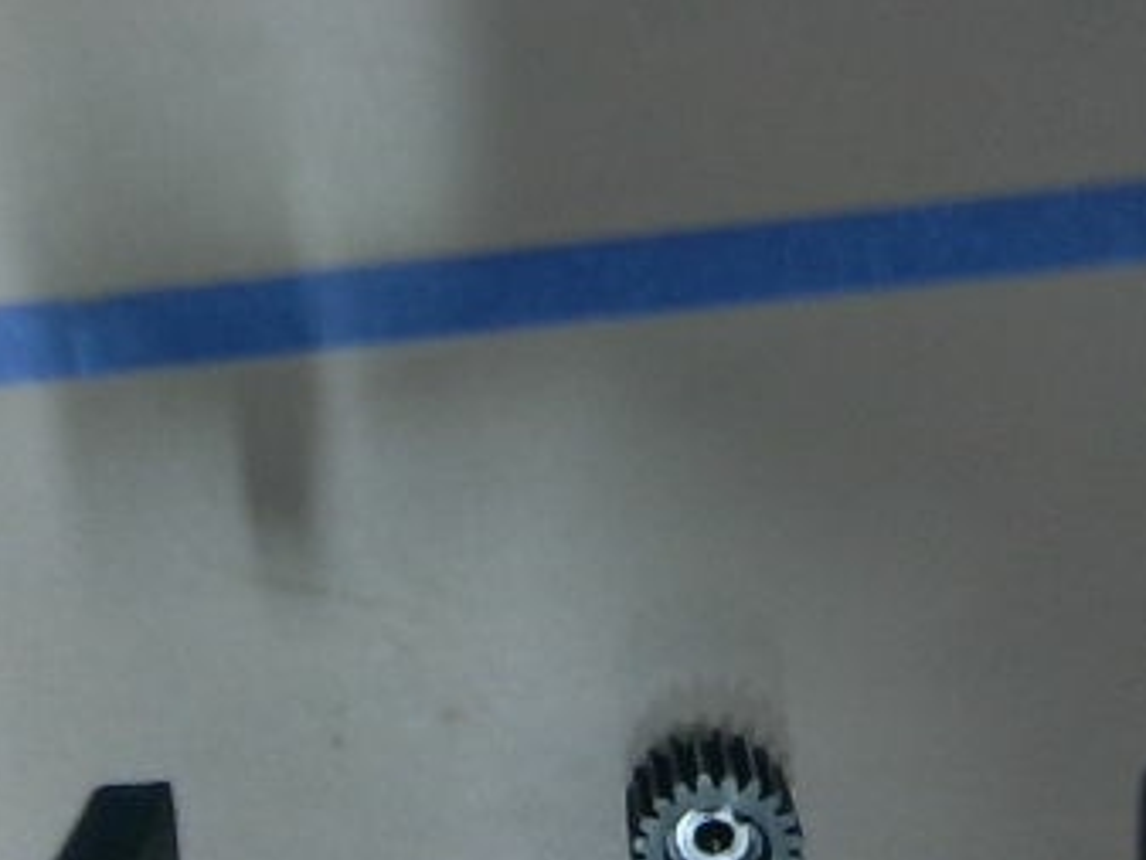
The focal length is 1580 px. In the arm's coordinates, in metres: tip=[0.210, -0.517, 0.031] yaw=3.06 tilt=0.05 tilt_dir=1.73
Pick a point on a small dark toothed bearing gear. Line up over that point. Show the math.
Small dark toothed bearing gear: pixel (715, 834)
Spot straight below the gripper: (622, 647)
Error right in the picture ≈ 0.011 m
Error up in the picture ≈ -0.023 m
Picture right, in the arm's axes = (cos(yaw), sin(yaw)) = (cos(3.06), sin(3.06)) = (-0.997, 0.082)
Picture up, in the arm's axes = (-sin(yaw), cos(yaw)) = (-0.082, -0.997)
Move = error right × picture right + error up × picture up = 0.011 × (-0.997, 0.082) + (-0.023) × (-0.082, -0.997) = (-0.009, 0.024) m
New position = tip + move = (0.210, -0.517) + (-0.009, 0.024) = (0.201, -0.493) m
Distance to move = √((-0.009)² + 0.024²) = 0.026 m
Already lined up (within 0.02 m)? 0.026 ≥ 0.02, so no
